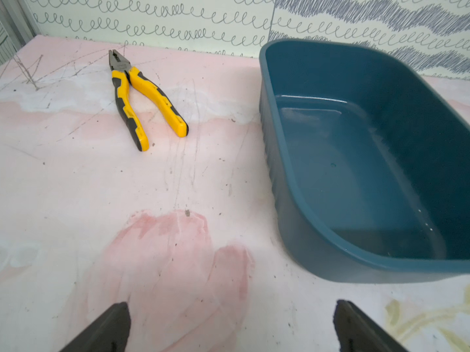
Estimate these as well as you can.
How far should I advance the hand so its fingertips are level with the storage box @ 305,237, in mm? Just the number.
40

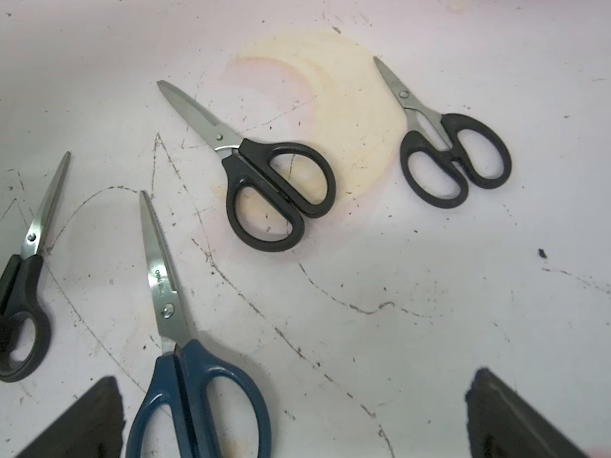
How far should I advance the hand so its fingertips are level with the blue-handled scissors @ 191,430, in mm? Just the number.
42

